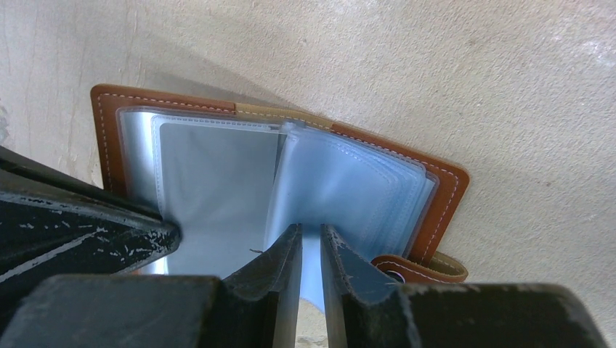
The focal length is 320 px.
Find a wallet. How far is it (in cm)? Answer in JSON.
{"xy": [245, 170], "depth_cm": 14.0}
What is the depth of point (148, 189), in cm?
13.8
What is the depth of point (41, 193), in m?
0.100
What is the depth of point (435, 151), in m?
0.122
